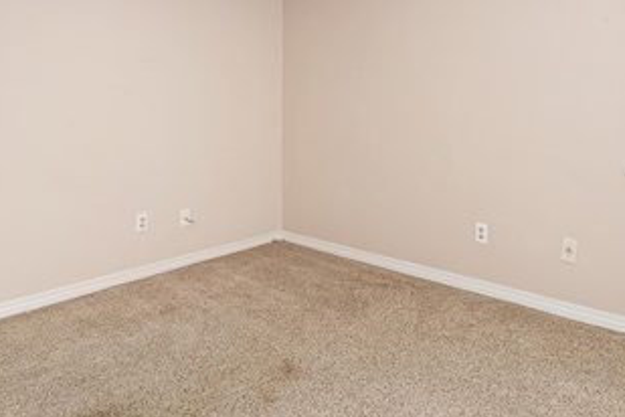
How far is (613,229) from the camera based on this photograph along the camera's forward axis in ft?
8.69

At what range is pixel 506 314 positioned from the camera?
2.95 metres

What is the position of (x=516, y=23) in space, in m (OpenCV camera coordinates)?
(1.18, -1.06, 2.84)

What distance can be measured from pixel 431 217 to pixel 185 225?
172cm

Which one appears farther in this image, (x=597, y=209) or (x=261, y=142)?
(x=261, y=142)

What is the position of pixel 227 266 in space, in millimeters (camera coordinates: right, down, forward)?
(-575, 379, 3851)

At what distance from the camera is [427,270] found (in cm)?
353

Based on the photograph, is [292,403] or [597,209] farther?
[597,209]

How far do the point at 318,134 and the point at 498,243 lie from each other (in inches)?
63.8

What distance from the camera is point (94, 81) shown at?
10.7 ft

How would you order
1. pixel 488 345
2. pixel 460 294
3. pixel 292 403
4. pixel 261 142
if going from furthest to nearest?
pixel 261 142 > pixel 460 294 > pixel 488 345 > pixel 292 403

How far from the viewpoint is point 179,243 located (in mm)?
3847

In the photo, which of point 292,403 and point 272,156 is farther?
point 272,156

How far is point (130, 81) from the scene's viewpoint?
342 cm

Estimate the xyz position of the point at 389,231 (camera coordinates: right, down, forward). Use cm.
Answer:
(55, 15, 372)

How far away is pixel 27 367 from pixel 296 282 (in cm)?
152

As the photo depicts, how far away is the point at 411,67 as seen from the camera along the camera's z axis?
3.40 m

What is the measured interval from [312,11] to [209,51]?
33.6 inches

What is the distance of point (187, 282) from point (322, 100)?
162cm

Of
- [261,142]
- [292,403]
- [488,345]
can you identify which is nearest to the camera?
[292,403]

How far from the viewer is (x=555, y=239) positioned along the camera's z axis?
114 inches

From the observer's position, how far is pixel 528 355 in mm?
2512

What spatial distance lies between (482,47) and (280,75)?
70.5 inches
